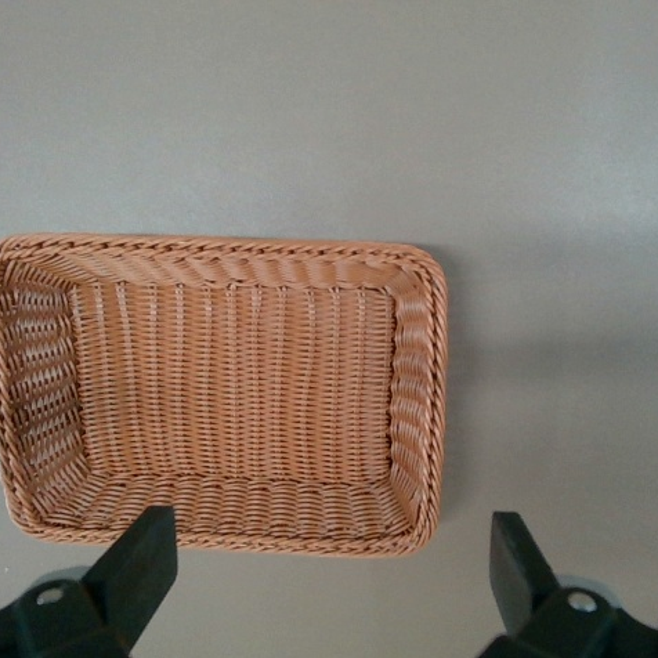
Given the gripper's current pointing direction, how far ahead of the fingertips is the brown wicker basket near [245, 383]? 297 mm
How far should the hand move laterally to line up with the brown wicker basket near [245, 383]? left 96 mm
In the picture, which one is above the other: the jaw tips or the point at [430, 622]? the jaw tips
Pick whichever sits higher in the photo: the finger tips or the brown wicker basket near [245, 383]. the brown wicker basket near [245, 383]
